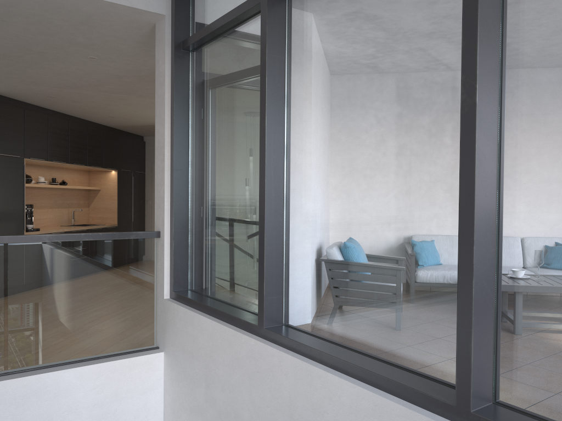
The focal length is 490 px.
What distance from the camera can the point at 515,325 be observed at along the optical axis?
62.8 inches

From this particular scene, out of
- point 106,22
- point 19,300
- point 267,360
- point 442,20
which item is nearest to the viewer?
point 442,20

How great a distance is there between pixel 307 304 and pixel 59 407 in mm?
1942

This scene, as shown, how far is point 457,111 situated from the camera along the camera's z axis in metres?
1.77

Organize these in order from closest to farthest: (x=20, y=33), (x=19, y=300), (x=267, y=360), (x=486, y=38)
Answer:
(x=486, y=38)
(x=267, y=360)
(x=19, y=300)
(x=20, y=33)

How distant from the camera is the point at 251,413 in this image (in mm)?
2624

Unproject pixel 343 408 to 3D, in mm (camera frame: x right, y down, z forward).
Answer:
(261, 824, 2022)

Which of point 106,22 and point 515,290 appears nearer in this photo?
point 515,290

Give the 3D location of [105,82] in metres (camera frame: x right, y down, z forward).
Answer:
(-2.05, -1.50, 5.69)

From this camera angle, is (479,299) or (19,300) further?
(19,300)

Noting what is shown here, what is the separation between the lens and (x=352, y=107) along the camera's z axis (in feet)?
7.27

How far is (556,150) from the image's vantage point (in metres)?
1.49

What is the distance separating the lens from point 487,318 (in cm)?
163

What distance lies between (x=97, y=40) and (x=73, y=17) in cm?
53

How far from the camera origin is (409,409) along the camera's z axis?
68.5 inches

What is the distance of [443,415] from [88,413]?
8.52 ft

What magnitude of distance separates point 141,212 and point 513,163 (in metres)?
9.60

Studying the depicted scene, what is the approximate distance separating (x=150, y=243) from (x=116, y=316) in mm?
572

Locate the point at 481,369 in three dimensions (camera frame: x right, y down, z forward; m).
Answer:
(0.67, 0.53, 1.62)

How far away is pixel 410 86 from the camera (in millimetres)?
1944

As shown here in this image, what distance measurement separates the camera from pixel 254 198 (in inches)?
114

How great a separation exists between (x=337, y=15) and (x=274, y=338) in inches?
64.1

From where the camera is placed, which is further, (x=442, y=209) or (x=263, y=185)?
(x=263, y=185)
